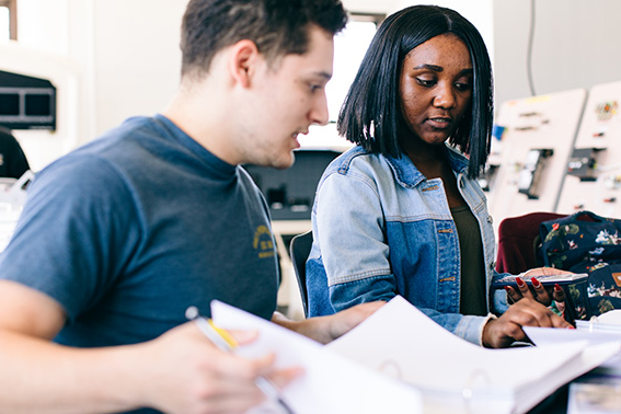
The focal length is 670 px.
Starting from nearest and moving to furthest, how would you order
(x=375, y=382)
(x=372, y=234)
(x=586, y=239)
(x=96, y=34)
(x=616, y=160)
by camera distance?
(x=375, y=382) → (x=372, y=234) → (x=586, y=239) → (x=616, y=160) → (x=96, y=34)

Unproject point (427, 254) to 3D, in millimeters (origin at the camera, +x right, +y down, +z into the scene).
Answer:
(231, 94, 1315)

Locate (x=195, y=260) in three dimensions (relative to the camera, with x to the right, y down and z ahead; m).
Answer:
(-0.14, 0.06, 0.81)

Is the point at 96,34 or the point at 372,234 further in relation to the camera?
the point at 96,34

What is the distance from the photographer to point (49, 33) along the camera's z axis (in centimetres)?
483

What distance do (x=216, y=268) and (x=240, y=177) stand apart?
23cm

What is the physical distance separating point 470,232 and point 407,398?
95 centimetres

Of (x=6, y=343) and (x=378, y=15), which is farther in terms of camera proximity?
(x=378, y=15)

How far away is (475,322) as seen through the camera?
3.58ft

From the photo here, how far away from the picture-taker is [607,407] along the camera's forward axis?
0.66 m

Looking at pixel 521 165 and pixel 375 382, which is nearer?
pixel 375 382

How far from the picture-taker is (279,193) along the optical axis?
4.91 m

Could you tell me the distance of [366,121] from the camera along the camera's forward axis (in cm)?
136

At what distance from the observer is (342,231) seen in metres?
1.23

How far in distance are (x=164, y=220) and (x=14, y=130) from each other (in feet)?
14.7

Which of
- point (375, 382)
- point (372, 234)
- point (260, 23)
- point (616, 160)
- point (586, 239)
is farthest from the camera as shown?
point (616, 160)

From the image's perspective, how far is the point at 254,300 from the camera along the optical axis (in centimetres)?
92

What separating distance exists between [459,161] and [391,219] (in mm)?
315

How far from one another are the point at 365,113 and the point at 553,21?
3.13 metres

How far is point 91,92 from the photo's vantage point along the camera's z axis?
15.9ft

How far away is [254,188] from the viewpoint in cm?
110

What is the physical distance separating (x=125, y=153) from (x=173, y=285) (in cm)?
17

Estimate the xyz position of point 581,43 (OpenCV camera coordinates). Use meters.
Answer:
(1.62, -0.98, 3.98)
